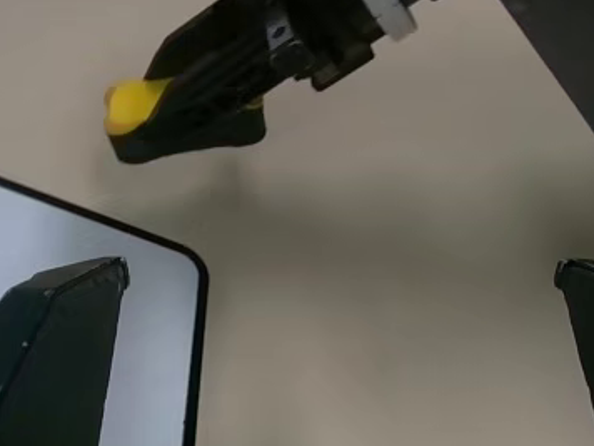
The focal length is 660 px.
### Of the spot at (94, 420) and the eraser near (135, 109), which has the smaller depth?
The spot at (94, 420)

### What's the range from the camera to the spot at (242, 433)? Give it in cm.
23.2 cm

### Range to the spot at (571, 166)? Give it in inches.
12.6 in

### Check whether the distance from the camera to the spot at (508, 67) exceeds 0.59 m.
No

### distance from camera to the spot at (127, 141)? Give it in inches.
10.9 in

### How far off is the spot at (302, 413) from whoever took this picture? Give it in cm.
23.6 cm

